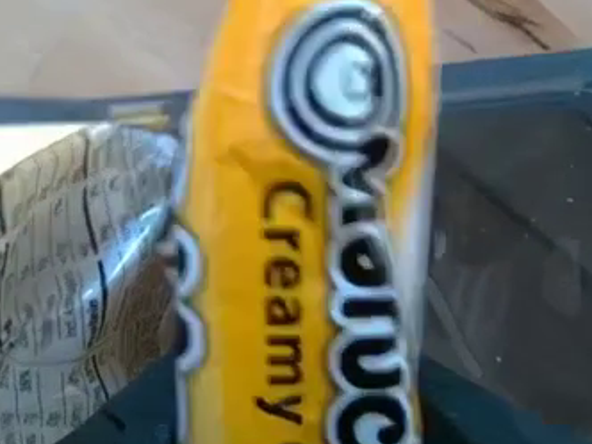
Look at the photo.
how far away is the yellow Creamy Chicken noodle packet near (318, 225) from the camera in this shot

2.5 inches

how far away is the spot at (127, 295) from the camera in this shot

3.8 inches

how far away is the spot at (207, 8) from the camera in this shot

6.6 inches

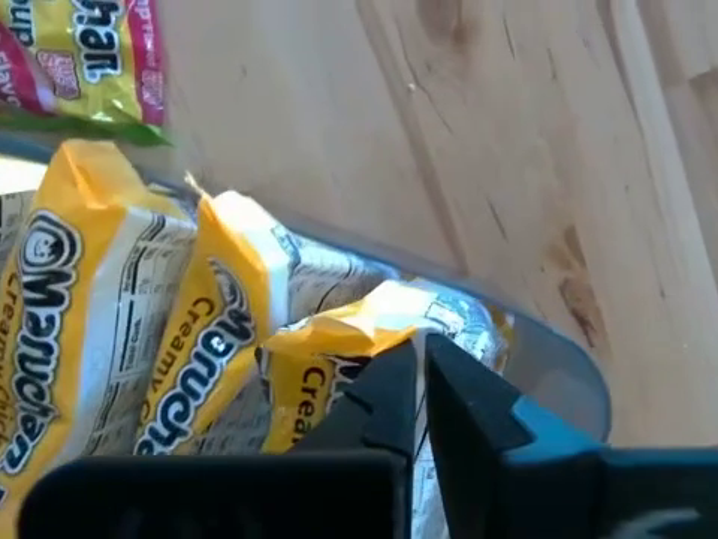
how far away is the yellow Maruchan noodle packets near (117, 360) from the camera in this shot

4.9 inches

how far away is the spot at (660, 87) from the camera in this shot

6.8 inches

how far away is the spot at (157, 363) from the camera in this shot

4.9 inches

